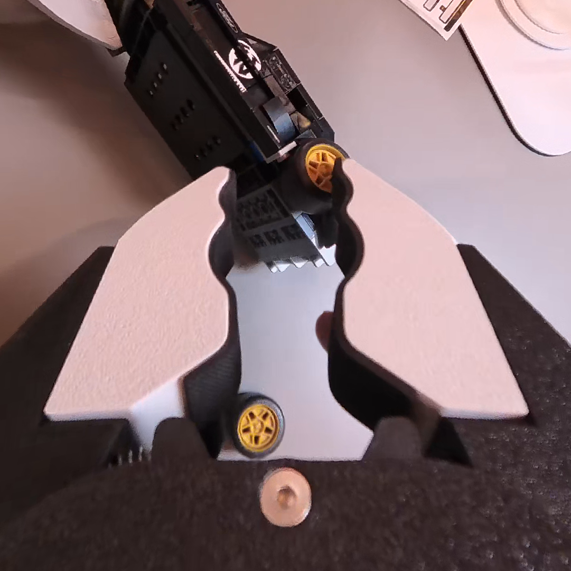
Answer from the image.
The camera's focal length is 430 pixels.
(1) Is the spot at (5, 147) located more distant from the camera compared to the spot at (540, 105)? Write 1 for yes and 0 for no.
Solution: 0
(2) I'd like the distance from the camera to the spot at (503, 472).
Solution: 6.1 cm
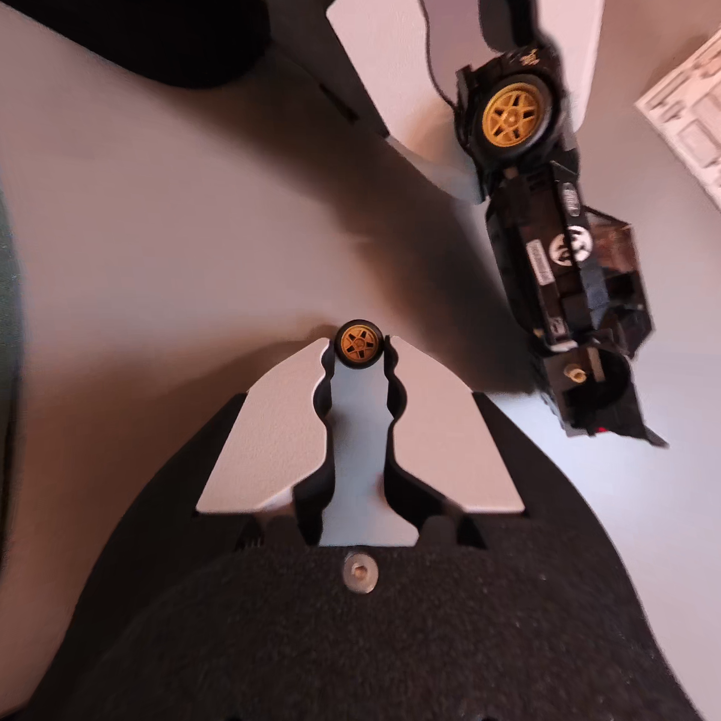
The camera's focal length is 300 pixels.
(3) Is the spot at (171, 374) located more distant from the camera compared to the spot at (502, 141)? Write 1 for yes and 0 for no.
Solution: 1
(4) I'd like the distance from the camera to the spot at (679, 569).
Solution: 18.6 cm
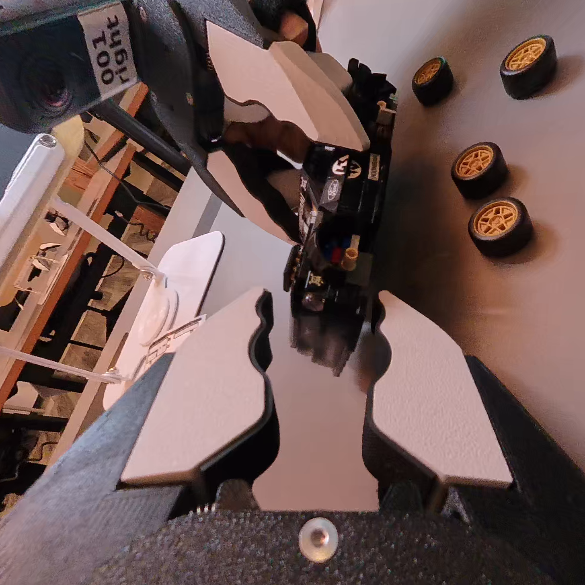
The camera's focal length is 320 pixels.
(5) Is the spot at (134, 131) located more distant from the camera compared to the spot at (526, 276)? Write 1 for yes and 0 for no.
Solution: 1
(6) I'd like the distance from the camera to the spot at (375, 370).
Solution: 16.5 cm
